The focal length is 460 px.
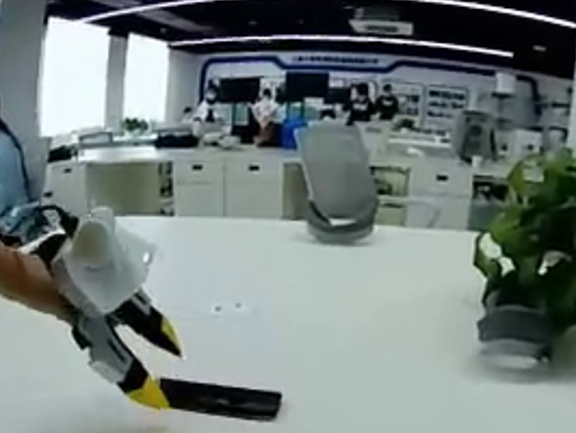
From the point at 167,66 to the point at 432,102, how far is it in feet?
12.12

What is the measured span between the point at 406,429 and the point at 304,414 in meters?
0.11

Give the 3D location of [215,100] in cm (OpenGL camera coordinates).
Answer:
(-96.9, 144.5, -561.4)

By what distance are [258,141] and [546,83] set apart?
10.922 ft

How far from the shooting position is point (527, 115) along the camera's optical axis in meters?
4.45

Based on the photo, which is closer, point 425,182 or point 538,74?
point 425,182

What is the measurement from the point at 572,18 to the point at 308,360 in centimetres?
480.4

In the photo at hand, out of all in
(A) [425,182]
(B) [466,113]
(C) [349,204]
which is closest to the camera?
(C) [349,204]

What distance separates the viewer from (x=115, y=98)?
596.1 cm

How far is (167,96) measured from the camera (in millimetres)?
6144

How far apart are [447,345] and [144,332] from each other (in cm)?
39.2

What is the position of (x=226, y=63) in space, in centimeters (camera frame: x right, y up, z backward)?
(-90.7, 199.1, -579.7)

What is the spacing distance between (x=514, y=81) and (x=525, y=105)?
0.32 meters

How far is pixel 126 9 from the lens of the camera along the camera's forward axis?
5.01 meters

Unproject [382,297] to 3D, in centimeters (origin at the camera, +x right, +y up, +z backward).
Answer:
(15.5, -13.4, -73.6)

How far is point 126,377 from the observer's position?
0.39 meters

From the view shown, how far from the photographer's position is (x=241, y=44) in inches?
225.17

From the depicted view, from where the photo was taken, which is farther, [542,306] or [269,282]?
[269,282]

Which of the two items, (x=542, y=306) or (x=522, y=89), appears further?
(x=522, y=89)

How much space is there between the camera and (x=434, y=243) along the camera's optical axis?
1051 mm

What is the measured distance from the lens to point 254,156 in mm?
2877

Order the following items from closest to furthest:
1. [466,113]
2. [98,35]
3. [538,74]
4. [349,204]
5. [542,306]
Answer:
[542,306]
[349,204]
[466,113]
[538,74]
[98,35]

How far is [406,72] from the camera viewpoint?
4970 millimetres
